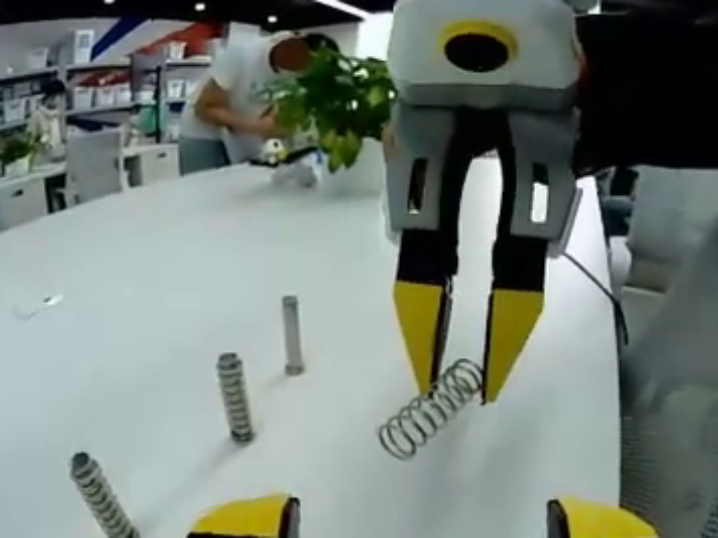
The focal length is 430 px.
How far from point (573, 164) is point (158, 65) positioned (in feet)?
13.914

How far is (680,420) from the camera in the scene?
20.5 centimetres

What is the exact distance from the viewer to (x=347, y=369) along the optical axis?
311 millimetres

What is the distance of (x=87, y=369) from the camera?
299 millimetres

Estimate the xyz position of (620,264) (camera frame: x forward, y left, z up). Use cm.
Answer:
(94.4, -66.3, 2.1)

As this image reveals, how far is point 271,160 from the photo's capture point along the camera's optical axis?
137.5cm

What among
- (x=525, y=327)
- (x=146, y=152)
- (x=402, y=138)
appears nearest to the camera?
(x=525, y=327)

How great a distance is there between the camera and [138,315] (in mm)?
392

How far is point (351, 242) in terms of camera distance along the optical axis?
60.7 cm

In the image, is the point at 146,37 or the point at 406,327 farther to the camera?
the point at 146,37

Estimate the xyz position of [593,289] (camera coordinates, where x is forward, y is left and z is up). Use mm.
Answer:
(461, -284, -21)

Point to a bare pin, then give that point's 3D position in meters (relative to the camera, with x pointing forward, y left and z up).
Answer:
(293,333), at (0.296, 0.047, -0.045)

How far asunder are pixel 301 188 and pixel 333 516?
0.892 m

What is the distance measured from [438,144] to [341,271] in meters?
0.333

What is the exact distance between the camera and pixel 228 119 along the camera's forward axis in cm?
145.5

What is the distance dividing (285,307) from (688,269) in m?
0.320

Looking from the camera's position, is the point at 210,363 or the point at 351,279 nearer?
the point at 210,363

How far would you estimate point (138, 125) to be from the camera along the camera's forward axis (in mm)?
3680
